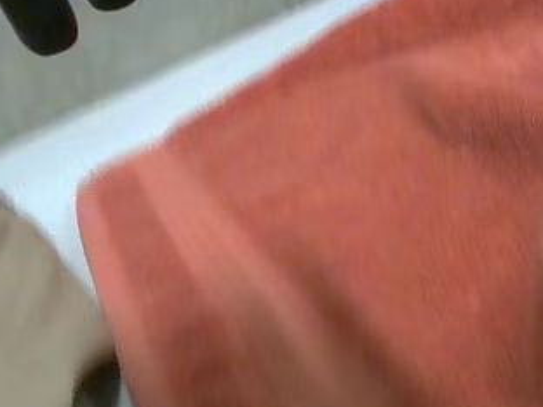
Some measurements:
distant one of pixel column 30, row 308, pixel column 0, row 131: pixel column 0, row 131
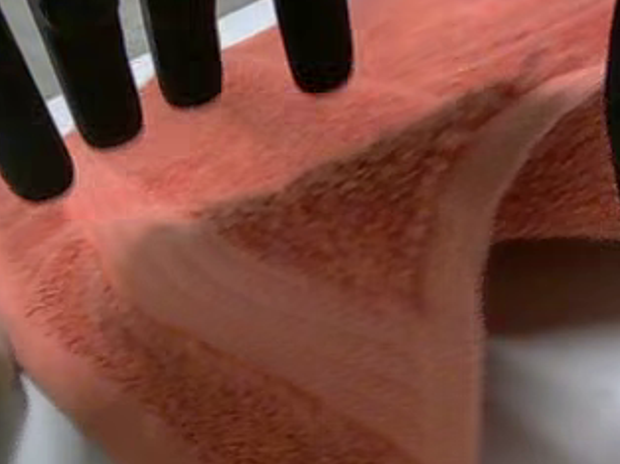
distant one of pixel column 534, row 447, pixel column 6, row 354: pixel column 6, row 354
